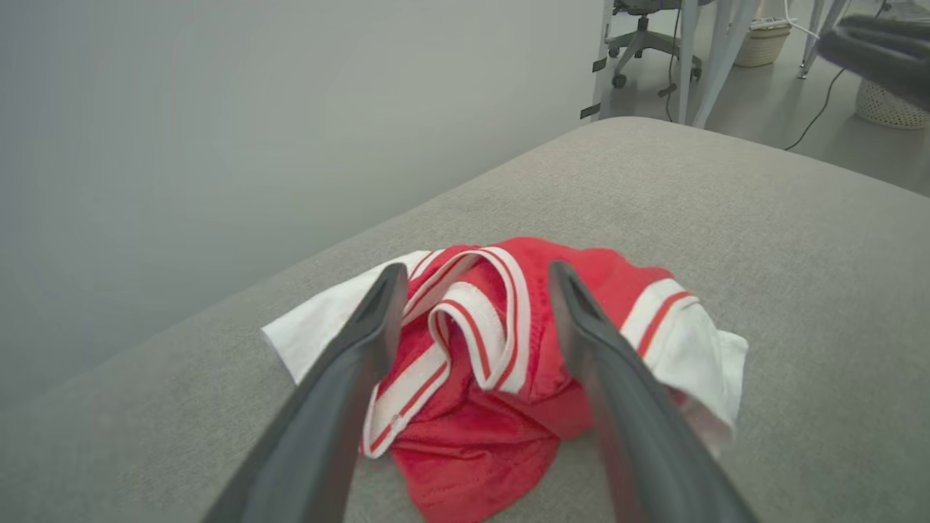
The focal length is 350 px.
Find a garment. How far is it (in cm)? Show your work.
Location: (472, 436)
Edges: (480, 246), (544, 474)
Size in the image = √((544 - 480)² + (474 - 246)²) = 237 px
Real size ≈ 11.7 cm
Distance from the camera = focal length · real size / size in the image = 350 · 11.7 / 237 = 17.3 cm
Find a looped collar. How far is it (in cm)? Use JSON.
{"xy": [472, 320], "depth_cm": 15.1}
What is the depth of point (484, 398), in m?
0.170
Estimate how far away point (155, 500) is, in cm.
16.8
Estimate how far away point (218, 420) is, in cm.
19.9
